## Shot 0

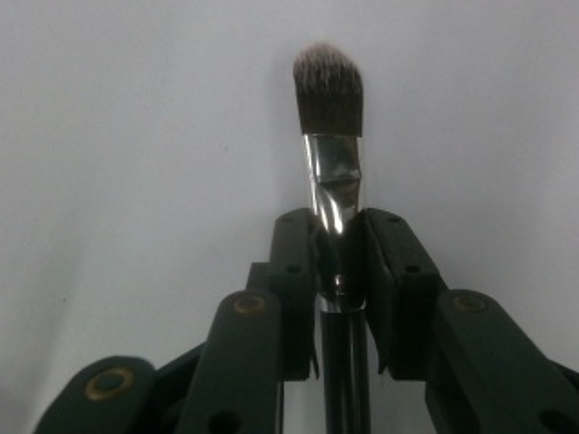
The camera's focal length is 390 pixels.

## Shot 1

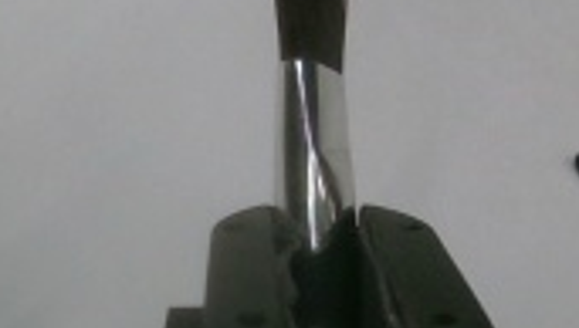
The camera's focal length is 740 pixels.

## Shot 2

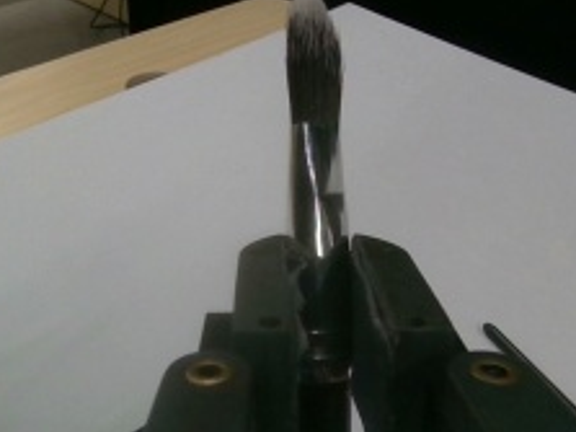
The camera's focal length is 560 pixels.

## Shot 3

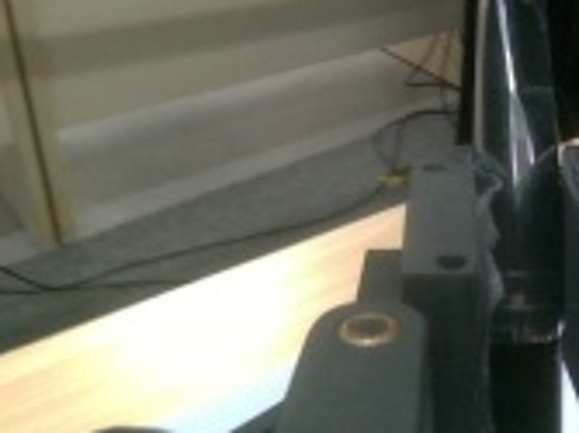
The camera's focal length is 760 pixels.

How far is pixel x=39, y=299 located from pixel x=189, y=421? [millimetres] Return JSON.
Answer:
{"result_mm": 1207}
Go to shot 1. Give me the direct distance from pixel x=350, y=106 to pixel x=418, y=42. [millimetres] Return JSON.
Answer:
{"result_mm": 43}
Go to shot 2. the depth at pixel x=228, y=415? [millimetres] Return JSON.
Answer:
{"result_mm": 61}
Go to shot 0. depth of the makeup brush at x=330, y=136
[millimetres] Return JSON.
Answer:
{"result_mm": 85}
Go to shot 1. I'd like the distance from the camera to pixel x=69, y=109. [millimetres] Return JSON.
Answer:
{"result_mm": 220}
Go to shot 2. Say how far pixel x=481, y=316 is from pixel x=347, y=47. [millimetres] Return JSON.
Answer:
{"result_mm": 304}
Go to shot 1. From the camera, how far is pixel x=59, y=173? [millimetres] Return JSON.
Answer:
{"result_mm": 205}
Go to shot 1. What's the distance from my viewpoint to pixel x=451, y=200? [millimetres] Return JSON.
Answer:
{"result_mm": 224}
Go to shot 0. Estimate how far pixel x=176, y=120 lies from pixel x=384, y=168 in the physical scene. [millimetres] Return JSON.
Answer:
{"result_mm": 59}
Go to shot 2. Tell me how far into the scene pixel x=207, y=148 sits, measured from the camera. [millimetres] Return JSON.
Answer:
{"result_mm": 354}
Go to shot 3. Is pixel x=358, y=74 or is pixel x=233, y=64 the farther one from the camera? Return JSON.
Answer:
{"result": "pixel x=358, y=74"}
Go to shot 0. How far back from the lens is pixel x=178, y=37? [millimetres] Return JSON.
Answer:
{"result_mm": 109}
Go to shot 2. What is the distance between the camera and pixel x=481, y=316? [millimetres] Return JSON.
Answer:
{"result_mm": 280}
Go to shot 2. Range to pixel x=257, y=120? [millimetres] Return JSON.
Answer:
{"result_mm": 390}
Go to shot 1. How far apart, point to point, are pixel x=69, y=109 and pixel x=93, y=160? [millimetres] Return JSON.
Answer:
{"result_mm": 21}
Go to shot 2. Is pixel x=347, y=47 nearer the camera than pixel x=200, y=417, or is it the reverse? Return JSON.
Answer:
{"result": "pixel x=200, y=417"}
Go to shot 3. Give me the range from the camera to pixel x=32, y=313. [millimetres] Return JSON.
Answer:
{"result_mm": 1455}
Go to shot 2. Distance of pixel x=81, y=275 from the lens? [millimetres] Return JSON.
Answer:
{"result_mm": 258}
